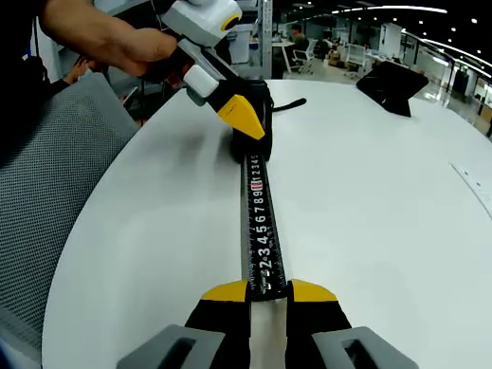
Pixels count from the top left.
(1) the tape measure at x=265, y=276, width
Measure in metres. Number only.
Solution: 0.025
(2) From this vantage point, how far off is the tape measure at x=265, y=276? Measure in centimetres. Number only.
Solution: 11.2
